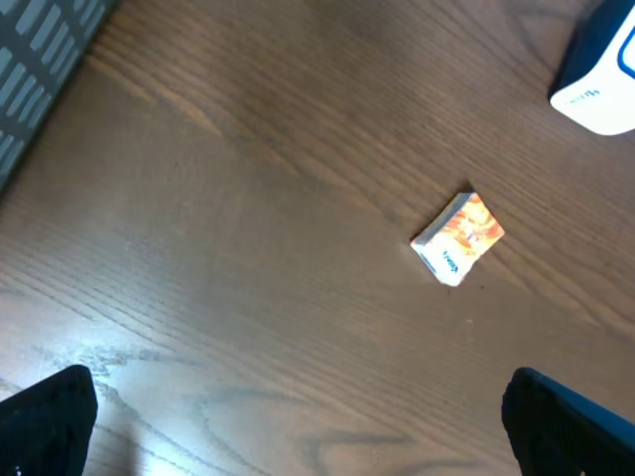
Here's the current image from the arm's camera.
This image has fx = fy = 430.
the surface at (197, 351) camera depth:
0.36 m
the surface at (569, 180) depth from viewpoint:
0.46 m
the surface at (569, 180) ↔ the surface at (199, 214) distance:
0.38 m
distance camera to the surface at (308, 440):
0.39 m
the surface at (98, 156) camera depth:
0.34 m
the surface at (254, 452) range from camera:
0.38 m
